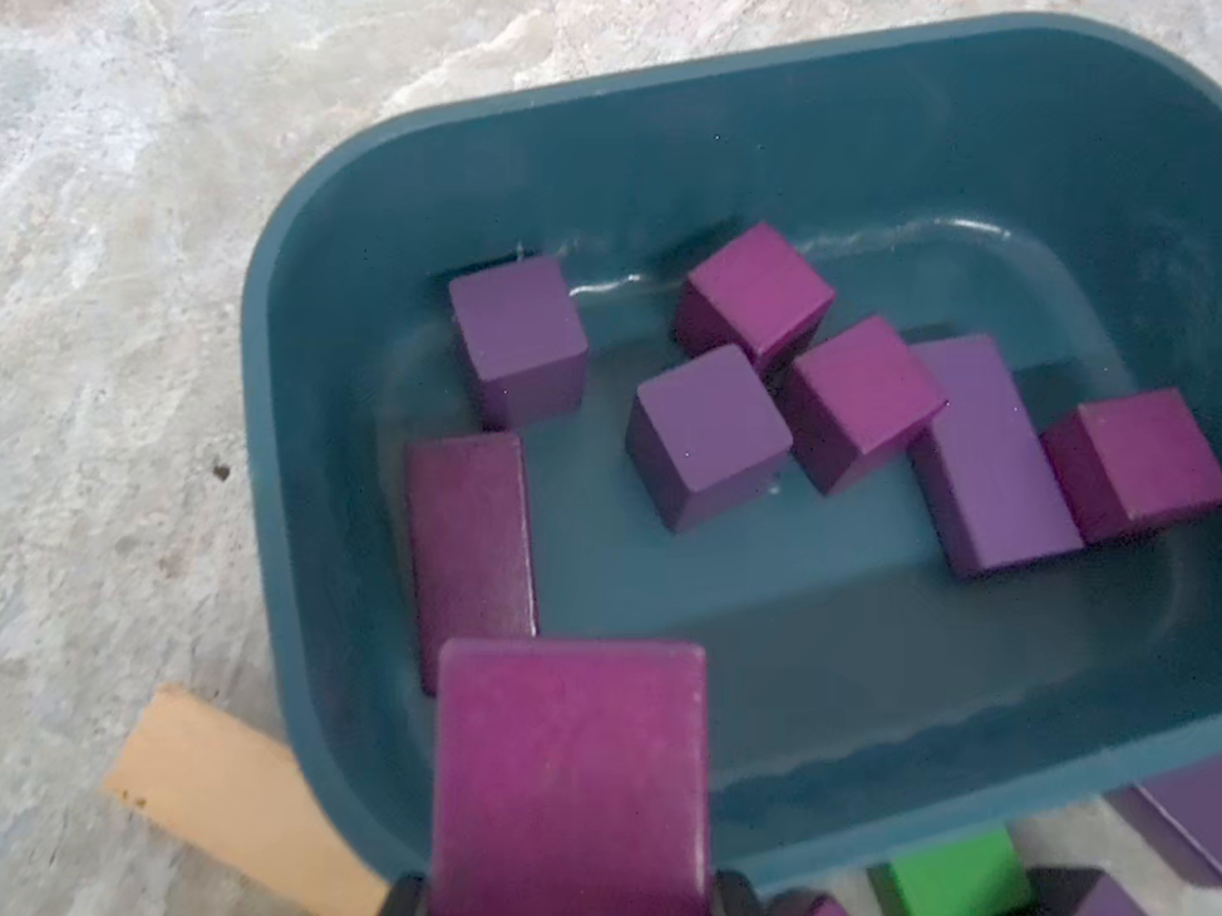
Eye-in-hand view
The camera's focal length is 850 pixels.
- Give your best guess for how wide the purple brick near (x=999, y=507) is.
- About 0.032m across.
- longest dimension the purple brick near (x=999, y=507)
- around 0.058m
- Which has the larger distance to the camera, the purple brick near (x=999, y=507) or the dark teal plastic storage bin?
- The dark teal plastic storage bin.
